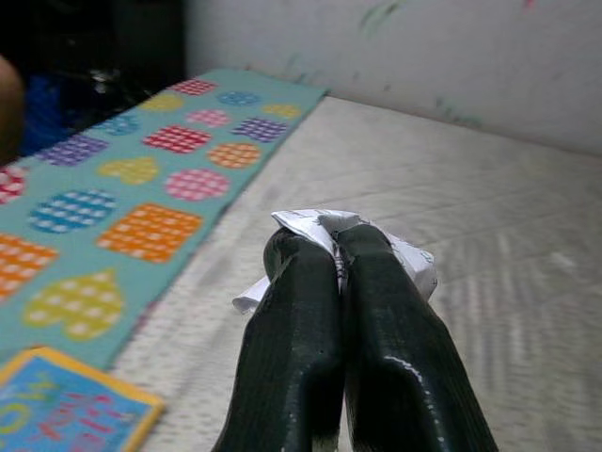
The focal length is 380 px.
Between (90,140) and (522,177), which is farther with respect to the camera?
(522,177)

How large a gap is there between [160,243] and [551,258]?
2.448 feet

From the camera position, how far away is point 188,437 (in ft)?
1.376

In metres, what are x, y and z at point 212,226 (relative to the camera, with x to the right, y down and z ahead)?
(-0.160, 0.004, 0.707)

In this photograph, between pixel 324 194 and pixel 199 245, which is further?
pixel 324 194

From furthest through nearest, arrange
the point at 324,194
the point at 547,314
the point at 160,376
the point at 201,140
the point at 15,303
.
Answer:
the point at 201,140 > the point at 324,194 > the point at 547,314 > the point at 15,303 > the point at 160,376

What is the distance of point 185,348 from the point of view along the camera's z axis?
19.82 inches

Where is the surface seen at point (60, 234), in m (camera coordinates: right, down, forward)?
(-0.402, 0.016, 0.648)

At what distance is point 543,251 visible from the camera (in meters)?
0.774

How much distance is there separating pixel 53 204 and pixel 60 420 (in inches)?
16.99

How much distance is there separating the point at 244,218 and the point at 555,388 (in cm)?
55.4

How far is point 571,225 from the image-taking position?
0.872 m

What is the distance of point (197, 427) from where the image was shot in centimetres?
42.9

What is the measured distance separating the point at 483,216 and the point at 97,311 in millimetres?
772

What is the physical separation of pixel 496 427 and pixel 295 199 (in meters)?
0.520

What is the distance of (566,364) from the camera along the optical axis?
1.823ft

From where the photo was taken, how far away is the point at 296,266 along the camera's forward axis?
0.242 ft

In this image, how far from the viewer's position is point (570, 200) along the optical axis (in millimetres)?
966

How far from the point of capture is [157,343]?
1.658 ft

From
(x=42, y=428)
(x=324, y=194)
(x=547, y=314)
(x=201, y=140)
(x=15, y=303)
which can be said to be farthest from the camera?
(x=201, y=140)

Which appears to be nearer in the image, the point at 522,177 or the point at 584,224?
the point at 584,224

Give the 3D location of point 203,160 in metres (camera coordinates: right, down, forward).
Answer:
(-0.223, -0.148, 0.895)

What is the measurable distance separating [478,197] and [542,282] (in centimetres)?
27.8
